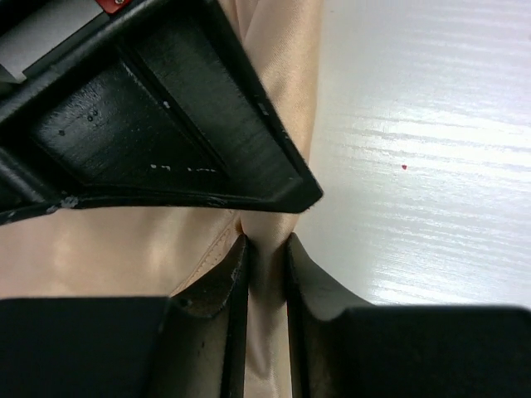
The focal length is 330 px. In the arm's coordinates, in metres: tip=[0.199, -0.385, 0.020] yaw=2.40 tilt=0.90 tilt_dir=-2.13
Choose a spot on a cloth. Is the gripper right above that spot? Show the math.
Cloth: at (126, 250)
Spot straight below the gripper: (266, 241)
Error right in the picture ≈ -0.082 m
Error up in the picture ≈ -0.008 m
Picture right, in the arm's axes = (cos(yaw), sin(yaw)) = (cos(2.40), sin(2.40)) = (-0.737, 0.675)
Picture up, in the arm's axes = (-sin(yaw), cos(yaw)) = (-0.675, -0.737)
Move = error right * picture right + error up * picture up = -0.082 * (-0.737, 0.675) + (-0.008) * (-0.675, -0.737) = (0.066, -0.049) m
Target = tip + move = (0.199, -0.385) + (0.066, -0.049) = (0.265, -0.434) m
Distance to move = sqrt(0.066^2 + (-0.049)^2) = 0.082 m
Lined up (within 0.02 m)? 0.082 >= 0.02, so no
